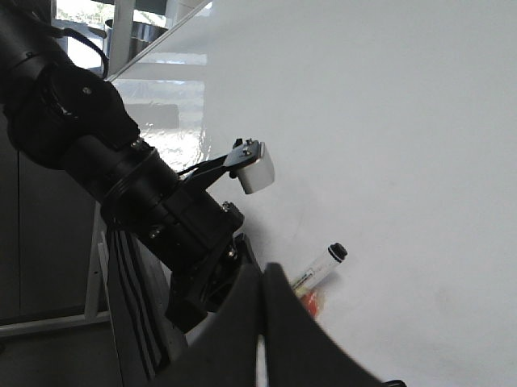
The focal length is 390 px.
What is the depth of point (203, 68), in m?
0.68
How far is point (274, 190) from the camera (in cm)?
43.4
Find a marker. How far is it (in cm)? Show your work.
Location: (333, 257)
Endpoints: (311, 262), (325, 276)
Span in pixels = √((325 − 311)² + (276 − 262)²) = 20 px
Actual span ≈ 1.8 cm
Distance = focal length × actual span ÷ span in pixels = 390 × 1.8 ÷ 20 = 35.1 cm
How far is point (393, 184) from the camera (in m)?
0.36
